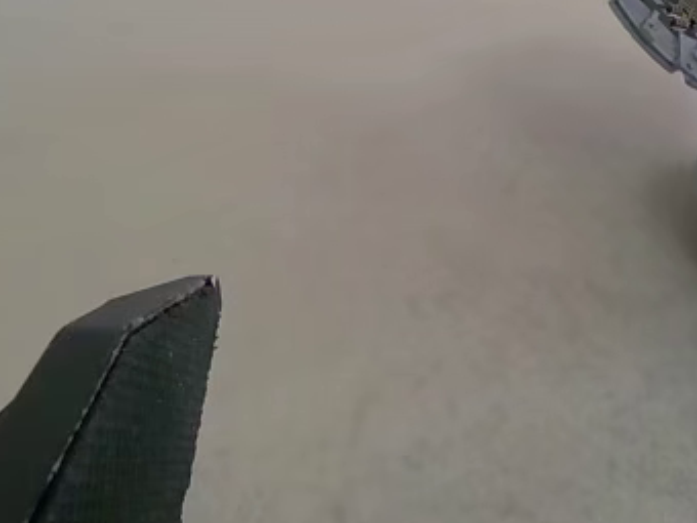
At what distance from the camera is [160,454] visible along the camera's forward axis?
83mm

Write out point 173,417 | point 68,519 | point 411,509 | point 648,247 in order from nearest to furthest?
point 68,519
point 173,417
point 411,509
point 648,247

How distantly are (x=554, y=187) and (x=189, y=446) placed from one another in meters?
0.207

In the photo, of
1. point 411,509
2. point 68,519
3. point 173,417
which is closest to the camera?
point 68,519

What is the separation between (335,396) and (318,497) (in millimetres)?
30

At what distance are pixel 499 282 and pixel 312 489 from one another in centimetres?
8.9

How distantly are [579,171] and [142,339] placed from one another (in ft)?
0.751

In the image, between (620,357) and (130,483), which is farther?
(620,357)

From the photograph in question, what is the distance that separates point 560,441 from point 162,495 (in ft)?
0.453

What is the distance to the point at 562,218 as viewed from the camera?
264 mm

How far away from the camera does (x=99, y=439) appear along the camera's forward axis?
6.9 cm

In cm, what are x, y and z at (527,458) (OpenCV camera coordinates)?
(4.4, 4.8, 19.7)

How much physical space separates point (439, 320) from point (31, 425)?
0.567ft

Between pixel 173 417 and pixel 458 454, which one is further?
pixel 458 454

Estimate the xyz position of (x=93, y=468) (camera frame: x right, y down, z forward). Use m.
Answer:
(-0.021, 0.017, 0.067)

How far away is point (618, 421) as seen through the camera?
0.205 m

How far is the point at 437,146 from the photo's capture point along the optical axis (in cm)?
29.1

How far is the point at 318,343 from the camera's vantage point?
0.736ft

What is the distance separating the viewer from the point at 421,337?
227mm

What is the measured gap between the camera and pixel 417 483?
191 millimetres

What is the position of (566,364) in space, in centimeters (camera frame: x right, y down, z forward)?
(6.0, 2.8, 22.0)

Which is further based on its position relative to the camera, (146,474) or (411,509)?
(411,509)

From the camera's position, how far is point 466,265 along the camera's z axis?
0.814 feet
